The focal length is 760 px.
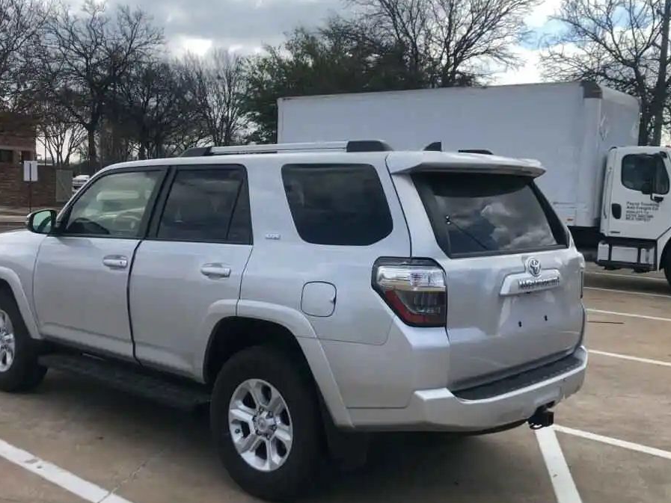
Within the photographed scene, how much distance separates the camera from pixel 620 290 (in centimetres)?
1312

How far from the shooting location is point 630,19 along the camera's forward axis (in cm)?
2903

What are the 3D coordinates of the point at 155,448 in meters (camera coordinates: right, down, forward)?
(-1.15, 1.26, 4.79)

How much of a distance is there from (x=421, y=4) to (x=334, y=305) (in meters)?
33.8

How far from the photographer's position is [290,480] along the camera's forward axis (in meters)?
3.83

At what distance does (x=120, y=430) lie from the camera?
511 centimetres

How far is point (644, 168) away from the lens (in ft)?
41.1

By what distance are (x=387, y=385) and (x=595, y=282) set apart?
1158cm

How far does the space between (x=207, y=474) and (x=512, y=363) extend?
1.86 m

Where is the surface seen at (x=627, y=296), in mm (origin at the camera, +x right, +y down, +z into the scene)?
(4691, 724, 12368)

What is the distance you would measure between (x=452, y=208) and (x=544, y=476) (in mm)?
1826

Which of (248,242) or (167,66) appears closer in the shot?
(248,242)

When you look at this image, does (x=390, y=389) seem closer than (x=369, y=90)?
Yes

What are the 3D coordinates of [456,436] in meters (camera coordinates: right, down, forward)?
(0.72, 1.10, 4.53)

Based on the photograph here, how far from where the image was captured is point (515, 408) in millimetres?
3747

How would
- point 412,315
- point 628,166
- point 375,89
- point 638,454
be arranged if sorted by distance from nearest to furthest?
point 412,315 < point 638,454 < point 628,166 < point 375,89

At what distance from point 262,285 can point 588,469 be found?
93.9 inches

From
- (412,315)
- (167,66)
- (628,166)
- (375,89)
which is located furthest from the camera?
(167,66)

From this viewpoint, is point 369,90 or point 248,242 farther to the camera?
point 369,90

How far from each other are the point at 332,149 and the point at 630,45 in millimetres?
27666

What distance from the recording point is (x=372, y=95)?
15028 mm

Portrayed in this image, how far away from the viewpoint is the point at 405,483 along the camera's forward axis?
4.36 meters

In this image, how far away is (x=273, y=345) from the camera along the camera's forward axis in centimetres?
401
